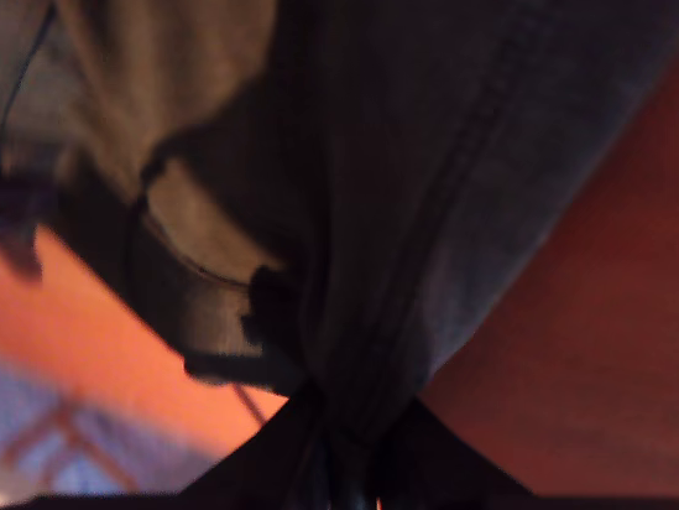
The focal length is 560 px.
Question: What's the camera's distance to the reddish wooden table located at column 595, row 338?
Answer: 107 millimetres.

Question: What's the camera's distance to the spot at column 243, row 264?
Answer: 142 millimetres.

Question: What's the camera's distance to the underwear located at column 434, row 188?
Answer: 108 millimetres.

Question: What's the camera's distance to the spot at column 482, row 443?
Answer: 128 millimetres.

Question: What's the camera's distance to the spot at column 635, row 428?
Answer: 109 millimetres.

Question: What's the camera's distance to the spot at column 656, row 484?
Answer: 112 millimetres.

